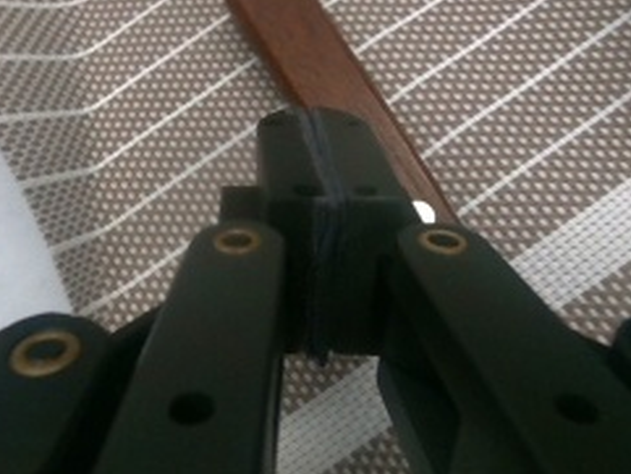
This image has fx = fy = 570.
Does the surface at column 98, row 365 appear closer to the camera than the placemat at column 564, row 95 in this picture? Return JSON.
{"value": true}
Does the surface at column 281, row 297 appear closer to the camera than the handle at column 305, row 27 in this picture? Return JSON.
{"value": true}
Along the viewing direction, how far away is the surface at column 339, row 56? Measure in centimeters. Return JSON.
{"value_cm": 10.1}
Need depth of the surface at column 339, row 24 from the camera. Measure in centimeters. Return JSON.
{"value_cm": 11.6}
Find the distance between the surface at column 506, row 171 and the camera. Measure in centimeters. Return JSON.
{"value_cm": 10.7}
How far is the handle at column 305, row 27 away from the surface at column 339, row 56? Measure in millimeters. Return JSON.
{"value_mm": 10}
